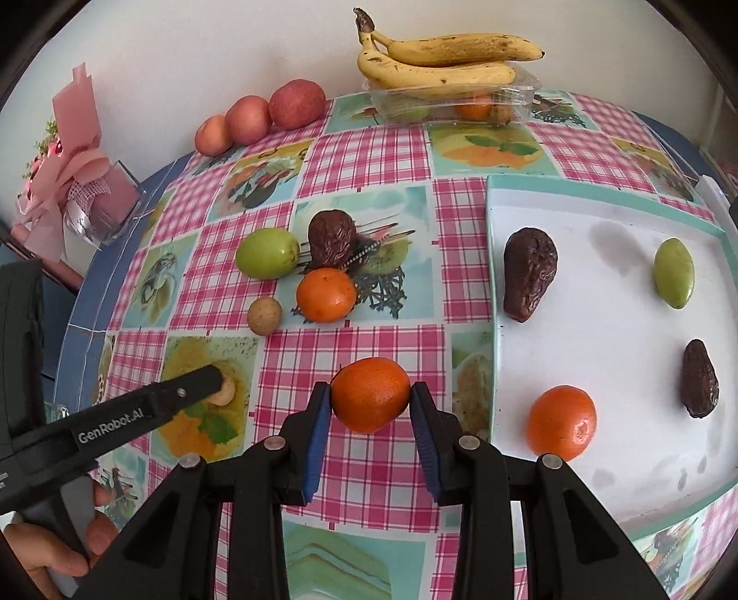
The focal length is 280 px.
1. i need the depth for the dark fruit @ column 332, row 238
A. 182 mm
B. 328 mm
A
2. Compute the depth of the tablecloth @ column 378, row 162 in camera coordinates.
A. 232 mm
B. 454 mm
A
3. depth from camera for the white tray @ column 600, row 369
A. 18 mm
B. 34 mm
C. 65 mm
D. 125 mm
D
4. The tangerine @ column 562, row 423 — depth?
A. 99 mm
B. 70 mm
A
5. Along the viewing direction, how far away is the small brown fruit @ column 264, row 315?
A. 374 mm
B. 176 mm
B
